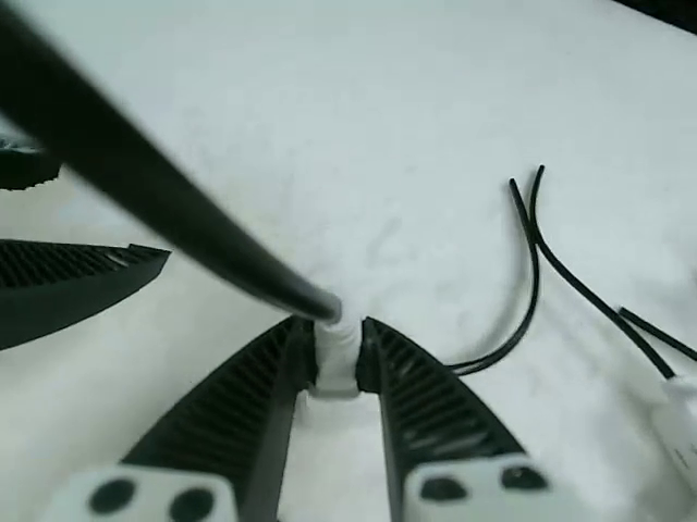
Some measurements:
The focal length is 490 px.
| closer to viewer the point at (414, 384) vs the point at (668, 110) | point at (414, 384) |
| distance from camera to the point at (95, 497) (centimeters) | 7 |
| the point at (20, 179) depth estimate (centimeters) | 16 |
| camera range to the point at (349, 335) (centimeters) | 12 |
